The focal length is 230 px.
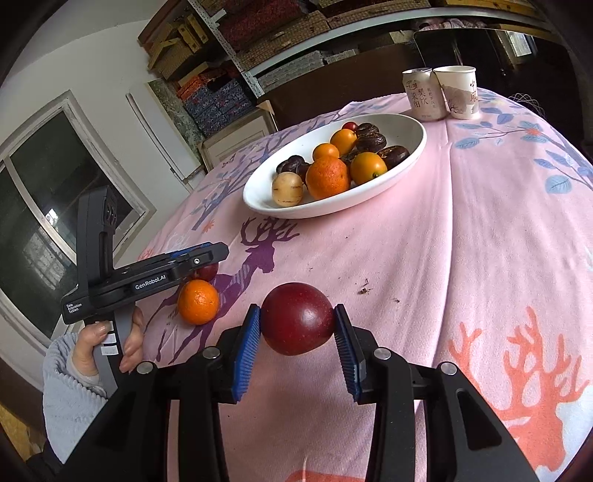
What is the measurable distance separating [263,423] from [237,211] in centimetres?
30.8

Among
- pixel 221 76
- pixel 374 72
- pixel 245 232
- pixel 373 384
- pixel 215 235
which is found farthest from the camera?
pixel 221 76

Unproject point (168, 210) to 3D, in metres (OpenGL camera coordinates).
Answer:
(-0.868, 0.282, -1.334)

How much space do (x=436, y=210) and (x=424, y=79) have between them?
0.254 m

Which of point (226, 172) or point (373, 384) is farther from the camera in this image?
point (226, 172)

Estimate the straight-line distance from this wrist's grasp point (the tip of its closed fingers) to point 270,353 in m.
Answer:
0.053

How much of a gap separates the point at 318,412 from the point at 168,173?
1629 mm

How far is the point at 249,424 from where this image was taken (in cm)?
11.9

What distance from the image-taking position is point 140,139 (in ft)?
3.620

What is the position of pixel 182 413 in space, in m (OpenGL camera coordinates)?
(-0.031, -0.043, -0.044)

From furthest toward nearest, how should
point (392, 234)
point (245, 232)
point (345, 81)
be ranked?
point (345, 81), point (245, 232), point (392, 234)

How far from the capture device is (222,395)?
0.198ft

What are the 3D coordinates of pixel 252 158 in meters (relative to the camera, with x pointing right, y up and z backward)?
(-0.116, 0.242, -0.547)

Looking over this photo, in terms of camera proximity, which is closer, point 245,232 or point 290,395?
point 290,395

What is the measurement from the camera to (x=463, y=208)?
0.153 meters

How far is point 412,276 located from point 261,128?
1.308 meters

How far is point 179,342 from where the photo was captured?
0.215 metres

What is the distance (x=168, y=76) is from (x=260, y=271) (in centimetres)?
179.3

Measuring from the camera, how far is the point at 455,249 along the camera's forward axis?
0.136 m

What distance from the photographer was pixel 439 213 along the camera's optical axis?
0.166 metres

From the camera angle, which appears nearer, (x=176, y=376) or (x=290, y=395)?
(x=176, y=376)

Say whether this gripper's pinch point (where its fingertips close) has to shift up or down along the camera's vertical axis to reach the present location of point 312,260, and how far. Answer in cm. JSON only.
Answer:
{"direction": "up", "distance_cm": 3.0}

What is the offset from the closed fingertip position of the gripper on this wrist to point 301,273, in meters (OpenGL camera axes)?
(0.002, 0.018, -0.072)

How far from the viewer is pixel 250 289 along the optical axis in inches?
8.58

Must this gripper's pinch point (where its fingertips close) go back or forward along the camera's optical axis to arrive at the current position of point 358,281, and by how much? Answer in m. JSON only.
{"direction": "forward", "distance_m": 0.037}

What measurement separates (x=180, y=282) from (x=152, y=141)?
1554 mm

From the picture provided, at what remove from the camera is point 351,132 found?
11.11 inches
